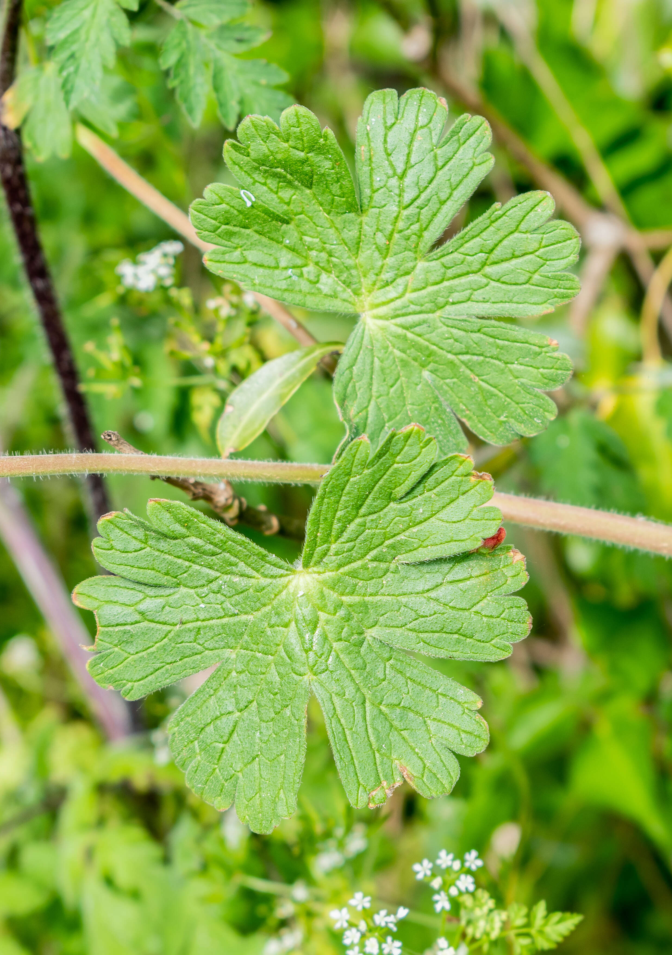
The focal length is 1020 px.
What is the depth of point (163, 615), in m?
0.141
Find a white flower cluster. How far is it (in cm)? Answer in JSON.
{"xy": [449, 876], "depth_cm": 15.1}
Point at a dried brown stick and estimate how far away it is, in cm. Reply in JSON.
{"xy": [221, 498], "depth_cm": 15.1}
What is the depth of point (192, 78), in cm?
16.3
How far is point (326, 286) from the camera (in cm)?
15.0
